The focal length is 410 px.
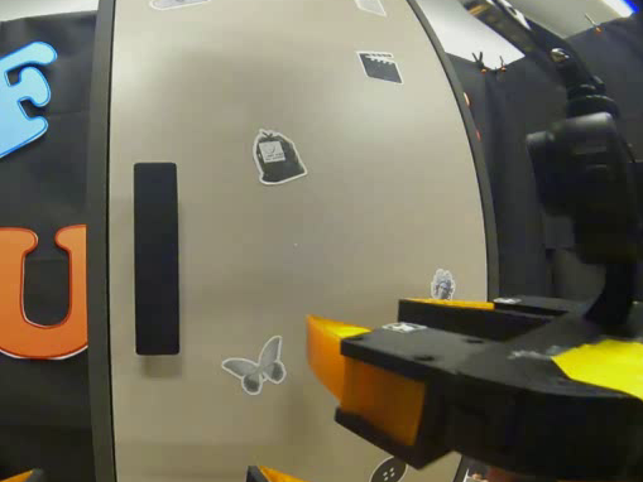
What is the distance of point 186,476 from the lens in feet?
0.831

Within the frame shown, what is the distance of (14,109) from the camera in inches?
24.76

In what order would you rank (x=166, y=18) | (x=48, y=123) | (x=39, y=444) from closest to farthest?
(x=166, y=18)
(x=39, y=444)
(x=48, y=123)

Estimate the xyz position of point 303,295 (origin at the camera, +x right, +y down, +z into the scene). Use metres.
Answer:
(-0.013, 0.047, 0.308)

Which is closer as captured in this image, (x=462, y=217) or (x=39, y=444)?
(x=462, y=217)

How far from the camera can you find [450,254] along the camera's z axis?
37.1 centimetres

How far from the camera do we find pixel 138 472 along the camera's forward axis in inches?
9.39

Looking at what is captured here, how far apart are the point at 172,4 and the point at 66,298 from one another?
0.583m

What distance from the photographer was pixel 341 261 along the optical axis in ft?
1.064

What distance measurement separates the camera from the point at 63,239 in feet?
2.042

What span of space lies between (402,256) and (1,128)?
0.796m

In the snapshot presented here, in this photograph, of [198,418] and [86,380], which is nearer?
[198,418]

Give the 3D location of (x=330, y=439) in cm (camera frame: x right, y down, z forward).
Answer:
(2.0, 18.3, 30.4)

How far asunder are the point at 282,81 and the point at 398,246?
186 millimetres

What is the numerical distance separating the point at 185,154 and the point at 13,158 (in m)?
0.595

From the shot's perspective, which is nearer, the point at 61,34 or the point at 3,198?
the point at 3,198

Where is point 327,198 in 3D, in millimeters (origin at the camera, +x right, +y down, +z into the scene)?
(6, -38, 328)

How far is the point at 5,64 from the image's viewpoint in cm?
63.2

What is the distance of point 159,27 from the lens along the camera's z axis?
0.300 metres

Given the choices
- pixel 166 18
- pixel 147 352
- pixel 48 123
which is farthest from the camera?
pixel 48 123

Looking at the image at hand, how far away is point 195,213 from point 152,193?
1.56 inches

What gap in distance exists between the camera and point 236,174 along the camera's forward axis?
0.988 ft

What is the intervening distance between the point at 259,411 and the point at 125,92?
1.005ft
